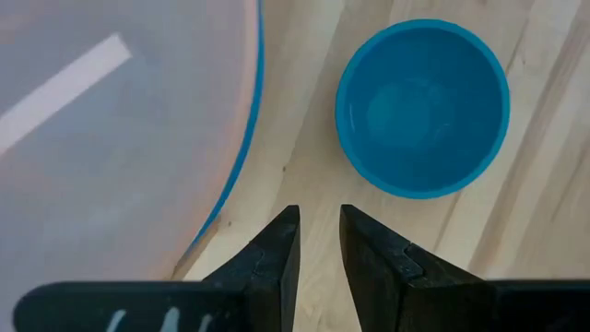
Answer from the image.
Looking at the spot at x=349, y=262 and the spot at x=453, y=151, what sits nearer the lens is the spot at x=349, y=262.
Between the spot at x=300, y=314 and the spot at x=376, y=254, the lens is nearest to the spot at x=376, y=254.
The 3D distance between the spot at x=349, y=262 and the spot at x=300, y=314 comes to 278 millimeters.
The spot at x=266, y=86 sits 312 millimeters from the camera.
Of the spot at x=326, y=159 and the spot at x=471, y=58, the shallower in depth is the spot at x=471, y=58.
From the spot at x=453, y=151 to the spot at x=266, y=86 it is 197 millimeters.
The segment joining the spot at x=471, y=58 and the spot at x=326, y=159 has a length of 162 millimeters.
